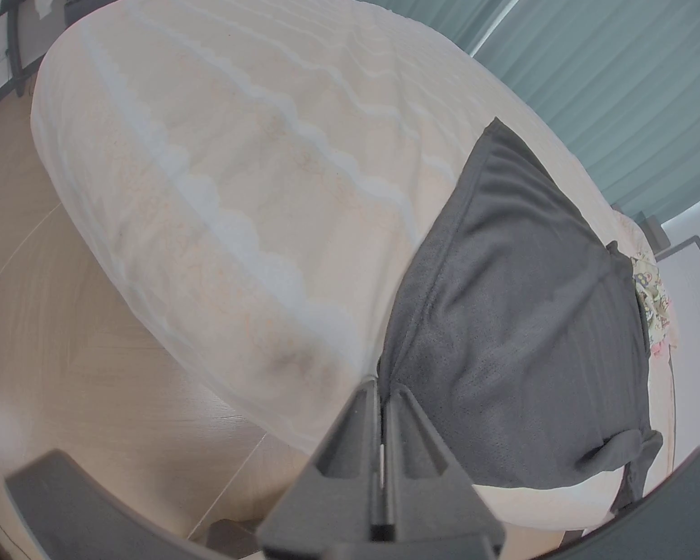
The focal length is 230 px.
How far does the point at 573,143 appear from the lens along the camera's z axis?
3.045 feet

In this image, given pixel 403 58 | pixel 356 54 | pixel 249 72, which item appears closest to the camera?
pixel 249 72

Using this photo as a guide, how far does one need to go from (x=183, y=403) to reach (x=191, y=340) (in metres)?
0.429

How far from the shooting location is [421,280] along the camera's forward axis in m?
0.113

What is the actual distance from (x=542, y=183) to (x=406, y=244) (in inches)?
9.69

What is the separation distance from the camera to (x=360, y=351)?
96 mm

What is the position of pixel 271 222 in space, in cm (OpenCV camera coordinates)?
(-3.6, -2.5, 10.3)

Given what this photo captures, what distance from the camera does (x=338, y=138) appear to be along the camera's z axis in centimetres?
13.7

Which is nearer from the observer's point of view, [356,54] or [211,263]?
[211,263]

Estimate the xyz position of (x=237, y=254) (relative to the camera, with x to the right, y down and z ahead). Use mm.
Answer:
(-48, -10, 95)

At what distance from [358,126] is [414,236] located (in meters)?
0.094

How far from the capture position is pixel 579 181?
19.30 inches

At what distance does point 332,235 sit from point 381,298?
37 millimetres

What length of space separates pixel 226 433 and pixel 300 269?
18.65 inches

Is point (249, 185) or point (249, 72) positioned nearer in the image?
point (249, 185)

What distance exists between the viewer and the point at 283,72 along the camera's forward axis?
148 mm

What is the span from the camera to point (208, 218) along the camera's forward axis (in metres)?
0.095

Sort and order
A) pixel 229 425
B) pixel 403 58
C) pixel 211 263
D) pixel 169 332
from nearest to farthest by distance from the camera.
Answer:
pixel 211 263 → pixel 169 332 → pixel 403 58 → pixel 229 425

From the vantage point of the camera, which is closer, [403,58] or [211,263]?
[211,263]

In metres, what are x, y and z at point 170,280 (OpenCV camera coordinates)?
(-0.080, 0.001, 0.093)

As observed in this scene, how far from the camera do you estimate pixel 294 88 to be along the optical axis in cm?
14.2

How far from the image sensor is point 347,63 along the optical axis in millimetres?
186

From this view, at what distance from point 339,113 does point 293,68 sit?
0.072 meters
